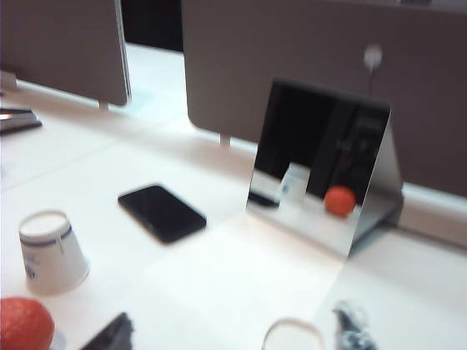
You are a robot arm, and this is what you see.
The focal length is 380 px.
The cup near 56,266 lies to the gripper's left.
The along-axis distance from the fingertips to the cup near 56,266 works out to 261mm.
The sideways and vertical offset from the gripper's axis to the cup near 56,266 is 255mm to the left and 257mm down.
